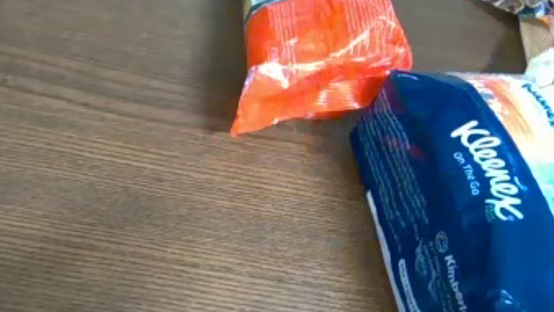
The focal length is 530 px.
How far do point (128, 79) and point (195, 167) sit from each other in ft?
0.20

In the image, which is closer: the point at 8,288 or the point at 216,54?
the point at 8,288

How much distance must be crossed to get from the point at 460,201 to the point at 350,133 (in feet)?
0.27

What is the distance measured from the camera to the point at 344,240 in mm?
248

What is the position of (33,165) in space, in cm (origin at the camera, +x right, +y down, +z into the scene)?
(-10.5, 0.4, 21.7)

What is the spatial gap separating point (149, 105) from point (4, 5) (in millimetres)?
100

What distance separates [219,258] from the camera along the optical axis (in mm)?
221

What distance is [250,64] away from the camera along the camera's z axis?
0.814 ft

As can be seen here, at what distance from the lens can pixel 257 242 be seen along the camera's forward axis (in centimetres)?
23.2

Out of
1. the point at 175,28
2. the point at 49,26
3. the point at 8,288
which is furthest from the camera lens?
the point at 175,28

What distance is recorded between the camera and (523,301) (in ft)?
0.61

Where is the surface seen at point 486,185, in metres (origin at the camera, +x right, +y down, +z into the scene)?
(0.075, 0.011, 0.207)

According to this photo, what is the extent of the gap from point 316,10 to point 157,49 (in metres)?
0.09

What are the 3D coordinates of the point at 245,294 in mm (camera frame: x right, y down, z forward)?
(-13, 57, 216)

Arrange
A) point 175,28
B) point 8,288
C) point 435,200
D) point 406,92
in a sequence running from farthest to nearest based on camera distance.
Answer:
point 175,28 → point 406,92 → point 435,200 → point 8,288

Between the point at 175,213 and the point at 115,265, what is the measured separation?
0.117 feet

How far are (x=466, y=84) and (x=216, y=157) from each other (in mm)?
114

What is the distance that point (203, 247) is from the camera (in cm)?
22.2

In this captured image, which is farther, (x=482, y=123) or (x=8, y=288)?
(x=482, y=123)

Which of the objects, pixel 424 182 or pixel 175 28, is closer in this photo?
pixel 424 182

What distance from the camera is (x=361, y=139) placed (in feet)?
0.88

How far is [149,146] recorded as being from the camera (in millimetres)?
243

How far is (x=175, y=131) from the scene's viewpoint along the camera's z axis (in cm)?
25.3
